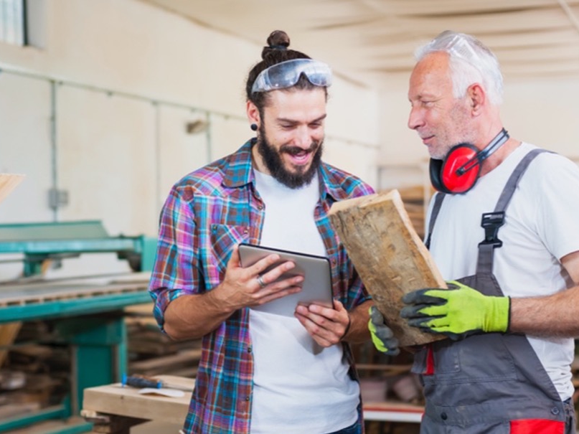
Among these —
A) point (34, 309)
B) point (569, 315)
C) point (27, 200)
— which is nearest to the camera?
point (569, 315)

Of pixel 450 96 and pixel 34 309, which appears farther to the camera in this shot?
pixel 34 309

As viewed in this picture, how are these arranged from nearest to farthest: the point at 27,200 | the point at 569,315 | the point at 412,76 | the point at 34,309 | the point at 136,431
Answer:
1. the point at 569,315
2. the point at 412,76
3. the point at 136,431
4. the point at 34,309
5. the point at 27,200

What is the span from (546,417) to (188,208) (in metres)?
0.97

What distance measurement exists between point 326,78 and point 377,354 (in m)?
2.84

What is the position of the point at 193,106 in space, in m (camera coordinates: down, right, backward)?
(-1.07, -0.93, -8.00)

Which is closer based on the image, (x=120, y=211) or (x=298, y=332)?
(x=298, y=332)

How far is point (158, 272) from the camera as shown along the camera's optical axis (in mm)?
2043

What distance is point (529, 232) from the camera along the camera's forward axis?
1.74 m

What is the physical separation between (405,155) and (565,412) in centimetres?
1122

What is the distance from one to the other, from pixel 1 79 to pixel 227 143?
302 centimetres

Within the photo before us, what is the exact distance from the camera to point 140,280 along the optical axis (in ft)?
17.0

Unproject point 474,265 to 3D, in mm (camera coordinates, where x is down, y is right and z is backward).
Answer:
(108, 411, -1823)

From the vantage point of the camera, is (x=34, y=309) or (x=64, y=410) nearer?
(x=34, y=309)

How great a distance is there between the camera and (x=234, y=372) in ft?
6.55

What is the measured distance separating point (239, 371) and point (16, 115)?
4623 millimetres

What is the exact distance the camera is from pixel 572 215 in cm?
167

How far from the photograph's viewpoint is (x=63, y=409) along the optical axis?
501cm

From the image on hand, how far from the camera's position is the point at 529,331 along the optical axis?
5.57 ft

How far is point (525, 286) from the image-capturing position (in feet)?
5.73

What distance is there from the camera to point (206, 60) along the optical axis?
326 inches

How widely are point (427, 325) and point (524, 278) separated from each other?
0.77 ft

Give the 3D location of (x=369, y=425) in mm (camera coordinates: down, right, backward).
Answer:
(1388, 536, -5488)
